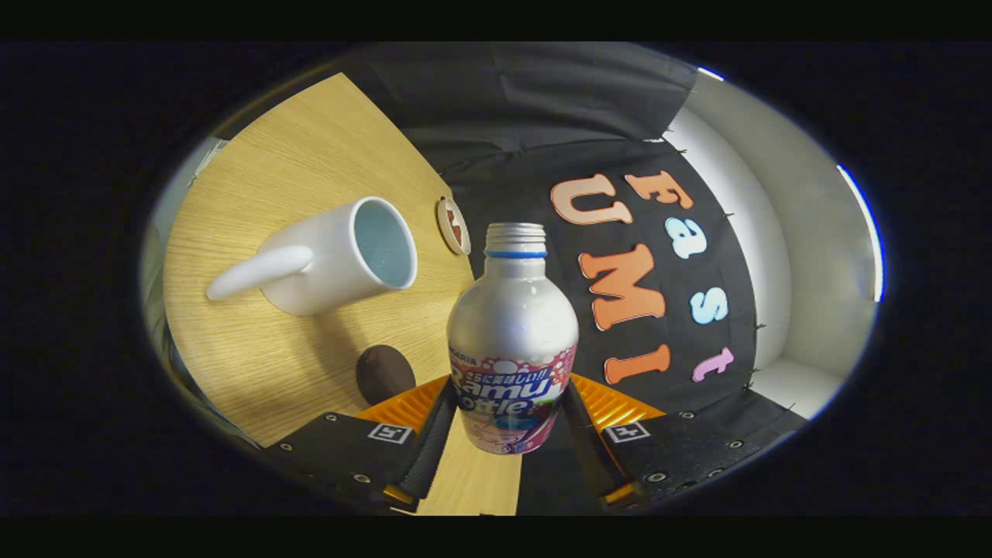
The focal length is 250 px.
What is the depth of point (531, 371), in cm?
10.4
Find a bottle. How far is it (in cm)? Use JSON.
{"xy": [512, 341], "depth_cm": 10.0}
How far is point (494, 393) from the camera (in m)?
0.11
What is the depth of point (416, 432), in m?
0.08
